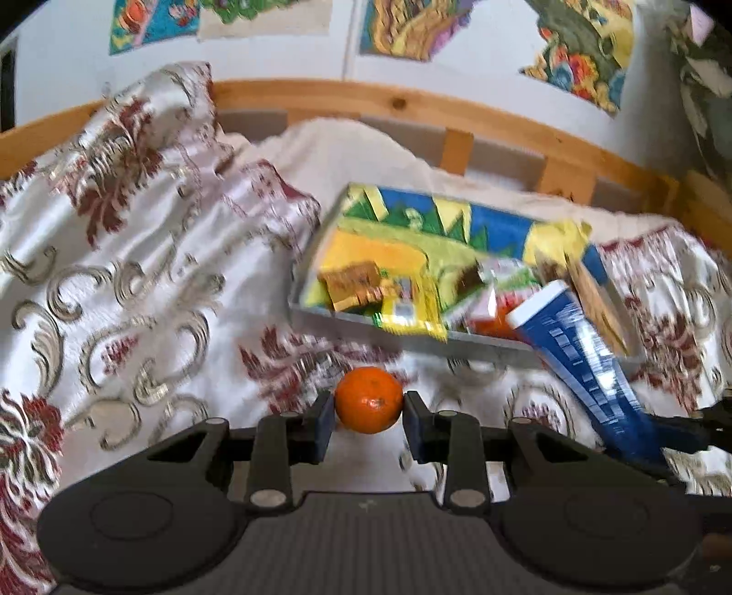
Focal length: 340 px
Which of the wooden bed rail at (x=412, y=110) and the grey snack tray at (x=348, y=318) is the camera farther from? Return JSON. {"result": "wooden bed rail"}
Which of the white pillow at (x=348, y=151) and the blue packet at (x=581, y=362) is the camera farther from? Return JSON. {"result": "white pillow"}
Which of point (x=622, y=415) and point (x=429, y=161) is the camera farther from? Return JSON. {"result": "point (x=429, y=161)"}
Which of point (x=108, y=161) and point (x=618, y=255) is the camera farther from? Return JSON. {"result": "point (x=618, y=255)"}
Which of point (x=199, y=365) and point (x=91, y=243) is the camera farther from? Return JSON. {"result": "point (x=91, y=243)"}
